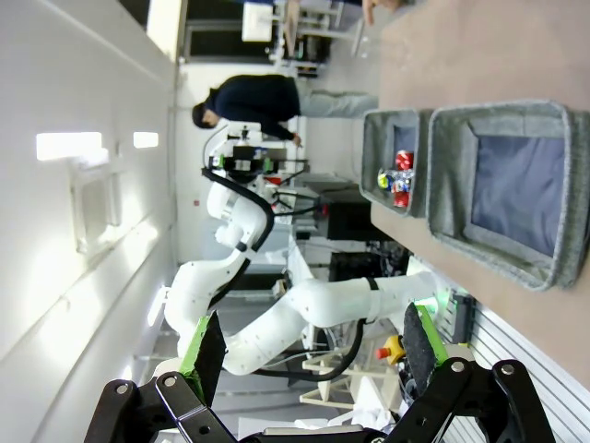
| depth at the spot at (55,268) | 1.943 m |
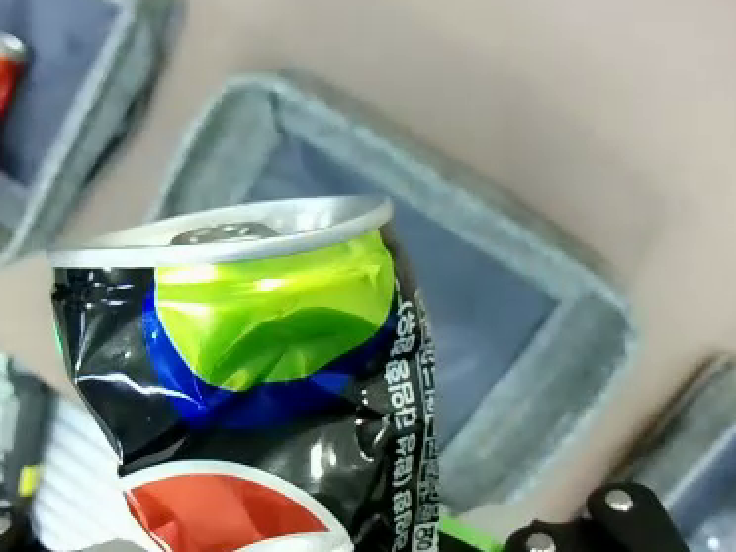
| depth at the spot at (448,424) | 0.505 m |
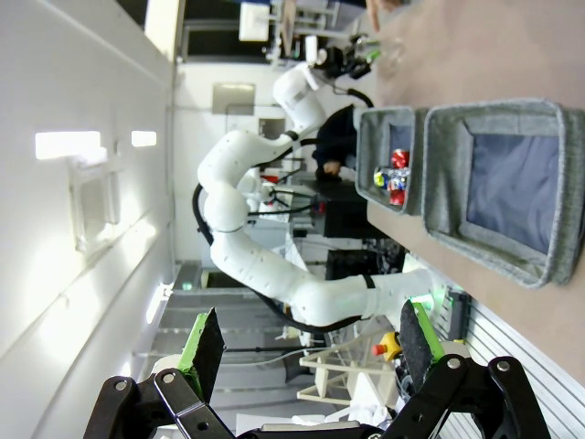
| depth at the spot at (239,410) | 3.284 m |
